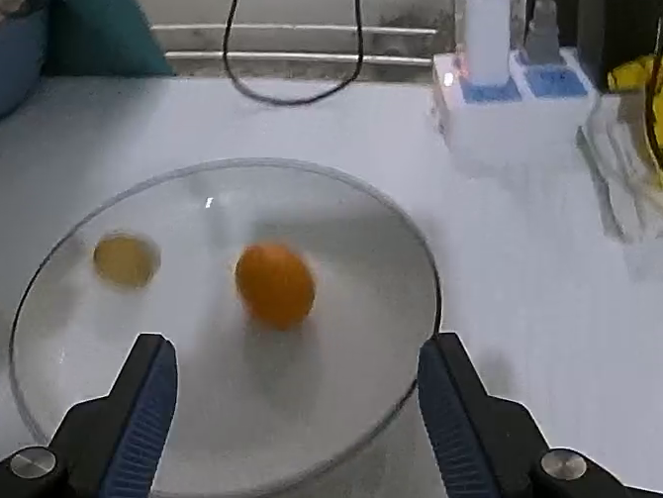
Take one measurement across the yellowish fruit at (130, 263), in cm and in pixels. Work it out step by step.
Real size ≈ 3.0 cm
Edge pixels: (96, 246), (154, 275)
Size in pixels = sqrt((154 - 96)^2 + (275 - 246)^2) = 65 px
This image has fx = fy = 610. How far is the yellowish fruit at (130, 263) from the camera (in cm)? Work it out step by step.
Distance from the camera = focal length * real size / size in pixels = 610 * 3.0 / 65 = 28.2 cm
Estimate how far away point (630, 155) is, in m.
0.28
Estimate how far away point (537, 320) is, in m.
0.24
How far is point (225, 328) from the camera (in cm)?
25.6
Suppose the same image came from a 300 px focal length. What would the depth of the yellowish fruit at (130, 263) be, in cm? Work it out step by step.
Distance from the camera = focal length * real size / size in pixels = 300 * 3.0 / 65 = 13.8 cm
